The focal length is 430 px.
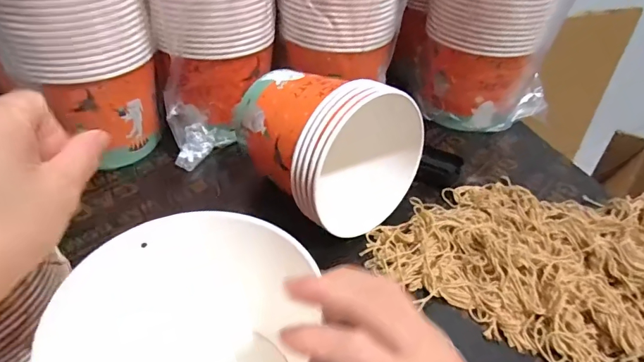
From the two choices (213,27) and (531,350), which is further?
(213,27)

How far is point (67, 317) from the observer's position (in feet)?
0.82

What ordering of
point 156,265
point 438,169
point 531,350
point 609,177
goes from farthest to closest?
point 609,177, point 438,169, point 531,350, point 156,265

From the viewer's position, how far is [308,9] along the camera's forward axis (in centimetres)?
55.3

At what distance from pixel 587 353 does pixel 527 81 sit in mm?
409

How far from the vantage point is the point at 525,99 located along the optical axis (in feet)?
2.34

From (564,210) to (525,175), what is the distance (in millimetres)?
94

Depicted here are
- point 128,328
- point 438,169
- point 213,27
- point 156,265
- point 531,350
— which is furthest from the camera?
point 438,169

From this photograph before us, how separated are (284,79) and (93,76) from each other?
0.22 metres

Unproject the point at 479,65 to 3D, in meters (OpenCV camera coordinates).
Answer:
(0.223, -0.164, 0.609)

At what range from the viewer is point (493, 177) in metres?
0.60

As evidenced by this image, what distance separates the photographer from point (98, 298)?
26.6cm

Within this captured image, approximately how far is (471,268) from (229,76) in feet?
1.26

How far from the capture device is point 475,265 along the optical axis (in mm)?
445

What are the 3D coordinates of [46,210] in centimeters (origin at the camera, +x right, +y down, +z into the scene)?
(-13.7, 1.5, 21.3)

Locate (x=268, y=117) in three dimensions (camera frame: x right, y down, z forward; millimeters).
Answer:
(-59, -69, 471)

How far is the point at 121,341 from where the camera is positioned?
0.832 ft

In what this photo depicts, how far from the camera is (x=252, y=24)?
551 millimetres

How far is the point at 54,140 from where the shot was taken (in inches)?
9.60

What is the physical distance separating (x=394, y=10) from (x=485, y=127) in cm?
23.8

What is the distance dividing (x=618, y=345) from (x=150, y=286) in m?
0.40

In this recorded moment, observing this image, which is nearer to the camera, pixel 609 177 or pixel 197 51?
pixel 197 51

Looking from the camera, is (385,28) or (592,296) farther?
(385,28)
